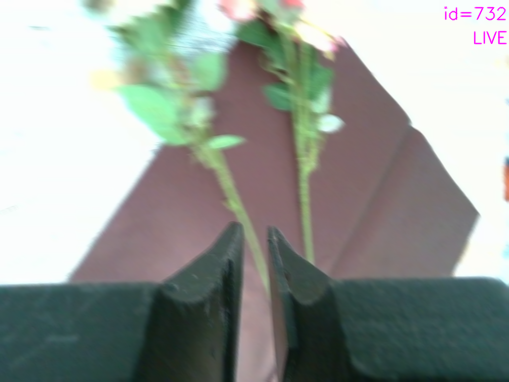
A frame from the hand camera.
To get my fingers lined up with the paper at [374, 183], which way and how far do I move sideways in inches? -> 6.4 inches right
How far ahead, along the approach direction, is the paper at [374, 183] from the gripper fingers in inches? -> 7.8 inches
